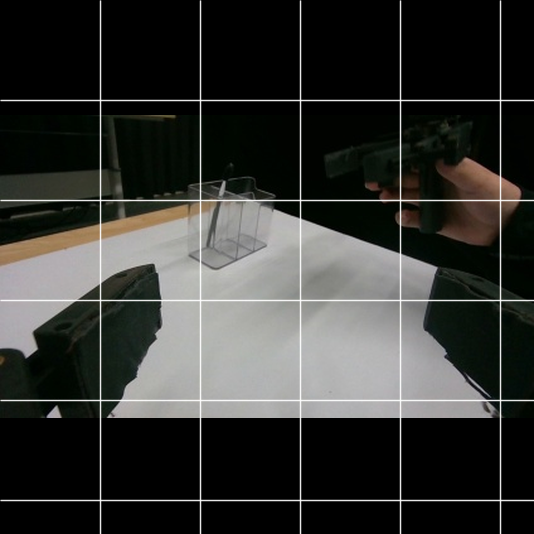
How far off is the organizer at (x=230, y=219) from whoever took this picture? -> 36.0 cm
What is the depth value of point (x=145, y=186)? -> 231.7 cm
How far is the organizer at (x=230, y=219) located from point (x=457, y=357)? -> 31.2 cm
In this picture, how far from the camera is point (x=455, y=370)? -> 27.9 cm
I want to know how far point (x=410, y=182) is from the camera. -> 32.6 cm
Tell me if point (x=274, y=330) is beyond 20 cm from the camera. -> yes
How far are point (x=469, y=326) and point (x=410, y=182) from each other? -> 29.9 cm
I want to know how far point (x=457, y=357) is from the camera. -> 8.0 cm
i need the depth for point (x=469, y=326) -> 7.6 cm
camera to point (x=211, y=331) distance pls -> 27.6 cm
